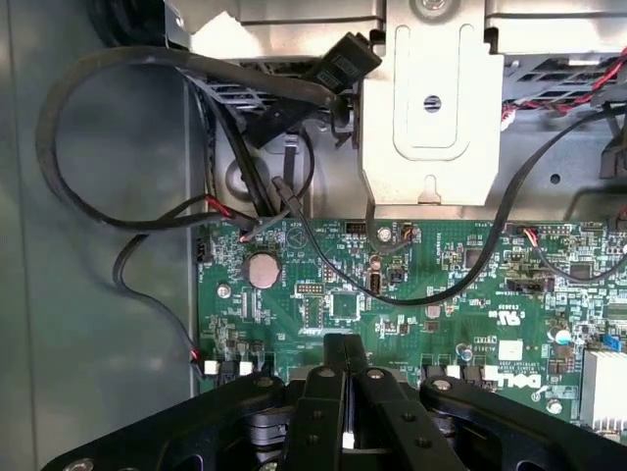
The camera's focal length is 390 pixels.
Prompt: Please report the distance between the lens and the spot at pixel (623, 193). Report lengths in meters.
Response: Its depth is about 0.226 m.

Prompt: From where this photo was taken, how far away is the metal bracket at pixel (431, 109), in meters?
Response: It's roughly 0.136 m from the lens.

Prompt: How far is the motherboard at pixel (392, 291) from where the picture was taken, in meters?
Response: Approximately 0.227 m.

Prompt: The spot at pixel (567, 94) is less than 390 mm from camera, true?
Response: yes

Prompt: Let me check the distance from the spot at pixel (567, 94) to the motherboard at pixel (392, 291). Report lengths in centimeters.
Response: Around 13.3 cm, point to point.

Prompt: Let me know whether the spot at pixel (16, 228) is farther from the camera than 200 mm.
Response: no

